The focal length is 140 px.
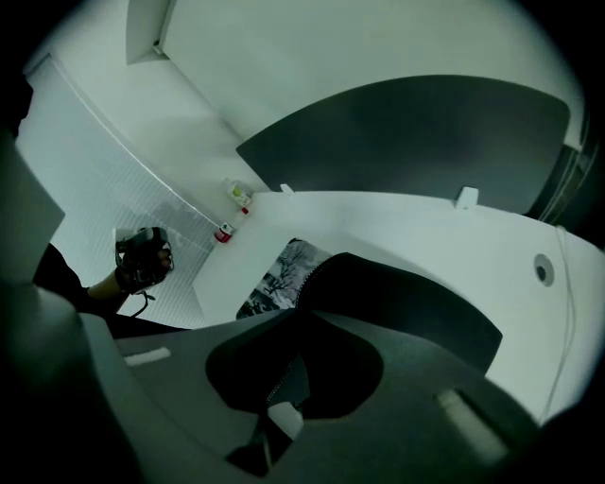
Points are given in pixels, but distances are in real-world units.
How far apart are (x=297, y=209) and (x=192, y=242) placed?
1.785 ft

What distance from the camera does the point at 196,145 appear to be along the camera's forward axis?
18.66 inches

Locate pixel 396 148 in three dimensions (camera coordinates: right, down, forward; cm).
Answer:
(17.6, -17.4, 21.5)

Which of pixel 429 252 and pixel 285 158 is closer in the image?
pixel 429 252

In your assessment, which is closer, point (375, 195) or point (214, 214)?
point (375, 195)

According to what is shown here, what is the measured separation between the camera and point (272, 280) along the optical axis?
0.336 metres

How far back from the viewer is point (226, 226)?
1.887 ft

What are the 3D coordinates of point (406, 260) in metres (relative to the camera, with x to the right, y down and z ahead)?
(0.186, 0.035, 0.223)

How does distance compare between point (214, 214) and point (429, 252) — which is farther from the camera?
point (214, 214)

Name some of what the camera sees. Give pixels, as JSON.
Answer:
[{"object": "black underside", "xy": [406, 307]}]

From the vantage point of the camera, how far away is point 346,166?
31.6cm

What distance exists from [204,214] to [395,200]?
746 mm

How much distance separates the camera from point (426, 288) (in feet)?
0.572

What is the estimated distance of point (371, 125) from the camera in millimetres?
202

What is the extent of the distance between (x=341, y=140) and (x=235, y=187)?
1.776ft

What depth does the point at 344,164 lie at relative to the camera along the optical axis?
313 mm

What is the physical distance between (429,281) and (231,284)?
483mm

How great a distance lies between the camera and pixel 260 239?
44.9 centimetres
